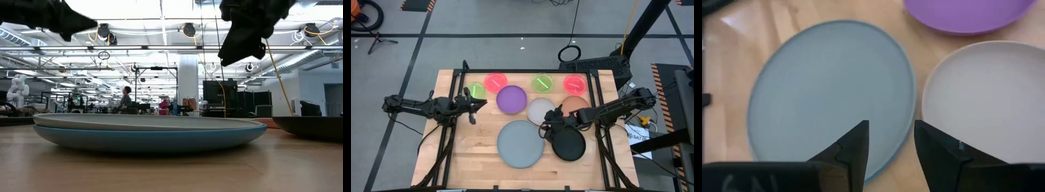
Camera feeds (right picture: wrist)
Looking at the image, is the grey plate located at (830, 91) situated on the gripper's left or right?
Left

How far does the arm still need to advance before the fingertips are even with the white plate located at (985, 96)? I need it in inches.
4.6 in

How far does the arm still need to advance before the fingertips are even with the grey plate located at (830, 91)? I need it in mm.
165 mm

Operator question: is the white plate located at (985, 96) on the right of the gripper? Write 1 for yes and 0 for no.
1

